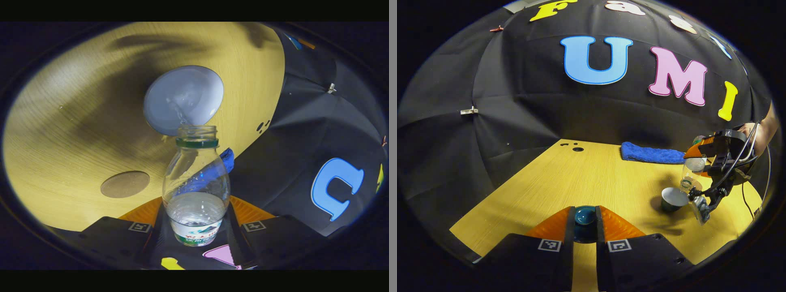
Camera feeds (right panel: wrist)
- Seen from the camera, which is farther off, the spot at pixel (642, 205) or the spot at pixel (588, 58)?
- Between the spot at pixel (588, 58) and the spot at pixel (642, 205), the one that lies farther from the camera is the spot at pixel (588, 58).
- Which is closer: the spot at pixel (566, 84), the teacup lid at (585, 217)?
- When the spot at pixel (566, 84) and the teacup lid at (585, 217) are compared by distance to the camera, the closer is the teacup lid at (585, 217).
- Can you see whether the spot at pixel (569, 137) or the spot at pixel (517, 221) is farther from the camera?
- Between the spot at pixel (517, 221) and the spot at pixel (569, 137), the one that lies farther from the camera is the spot at pixel (569, 137).
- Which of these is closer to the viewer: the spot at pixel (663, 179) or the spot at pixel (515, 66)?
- Looking at the spot at pixel (663, 179) and the spot at pixel (515, 66), what sits nearer the lens is the spot at pixel (663, 179).
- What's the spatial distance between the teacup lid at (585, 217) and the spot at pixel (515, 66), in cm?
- The distance from the teacup lid at (585, 217) to the spot at pixel (515, 66) is 78.4cm.
